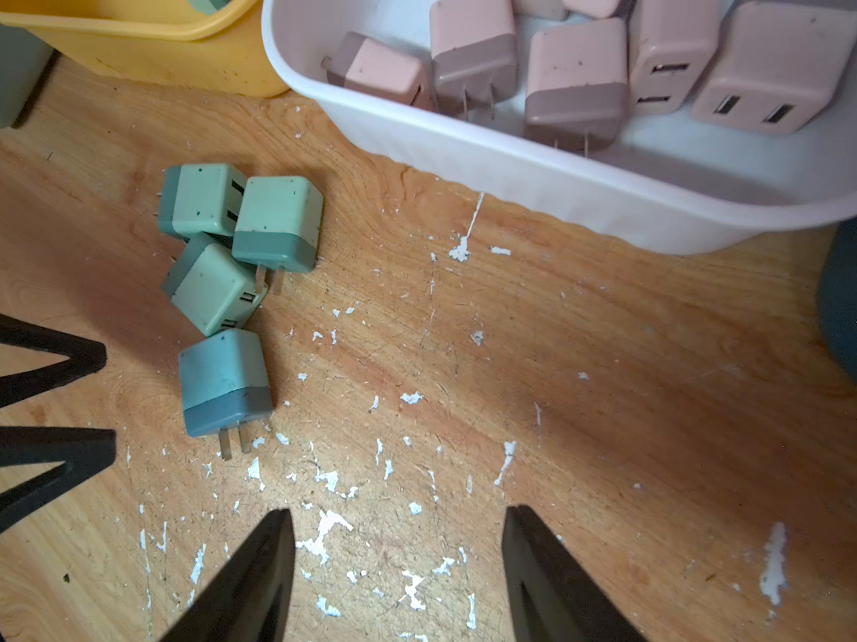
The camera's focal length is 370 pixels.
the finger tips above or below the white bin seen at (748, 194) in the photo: below
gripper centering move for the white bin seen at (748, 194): right by 153 mm; up by 62 mm
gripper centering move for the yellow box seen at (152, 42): left by 138 mm; up by 125 mm
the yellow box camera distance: 203 mm
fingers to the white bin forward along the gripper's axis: 105 mm
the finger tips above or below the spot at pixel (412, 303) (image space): below
